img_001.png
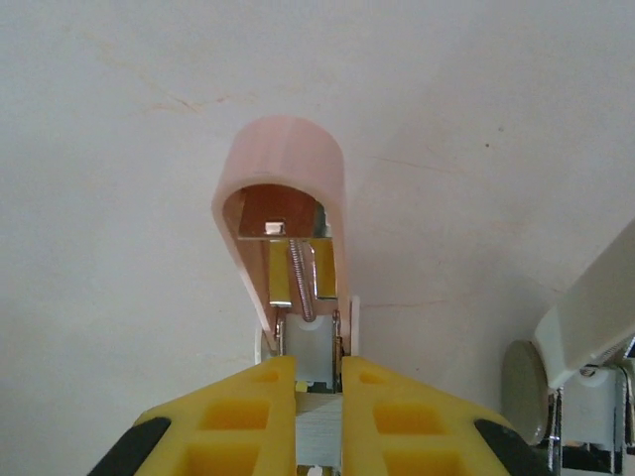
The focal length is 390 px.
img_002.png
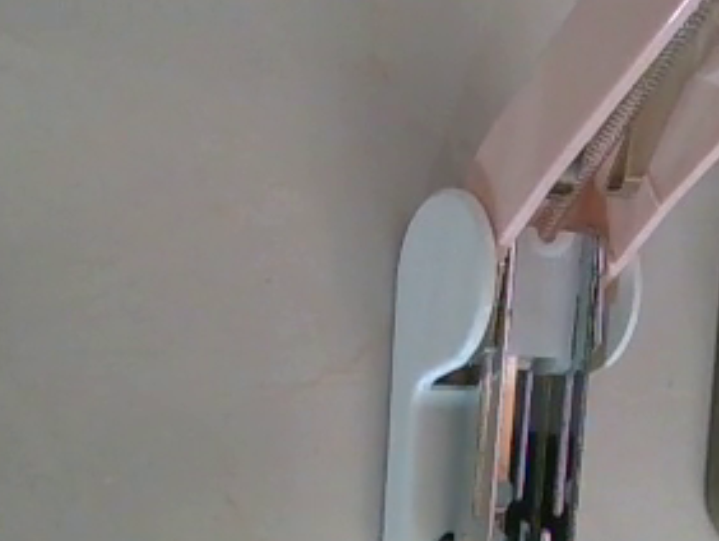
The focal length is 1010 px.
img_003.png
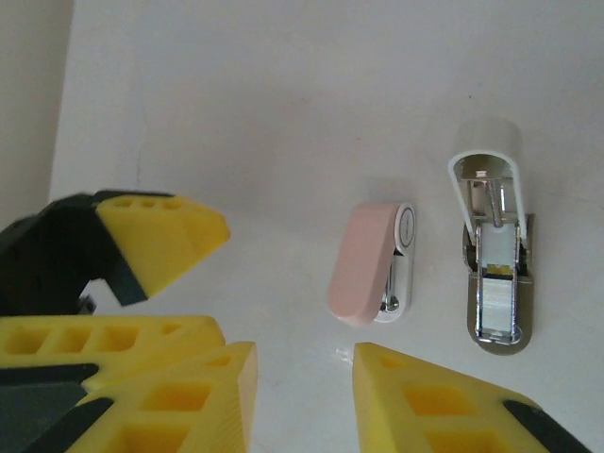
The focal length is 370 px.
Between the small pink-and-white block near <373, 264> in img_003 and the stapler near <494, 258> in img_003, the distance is 5.3 cm.
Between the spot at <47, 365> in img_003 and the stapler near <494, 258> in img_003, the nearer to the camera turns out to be the spot at <47, 365> in img_003.
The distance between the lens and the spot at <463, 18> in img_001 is 13.1 cm.
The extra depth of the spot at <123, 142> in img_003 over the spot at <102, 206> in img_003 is 19.4 cm.
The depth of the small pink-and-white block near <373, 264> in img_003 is 17.6 cm.
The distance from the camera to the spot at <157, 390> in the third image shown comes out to 6.9 cm.
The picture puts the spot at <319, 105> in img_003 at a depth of 23.8 cm.
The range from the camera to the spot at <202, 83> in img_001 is 14.0 cm.
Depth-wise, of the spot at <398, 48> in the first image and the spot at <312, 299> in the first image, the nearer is the spot at <312, 299> in the first image.
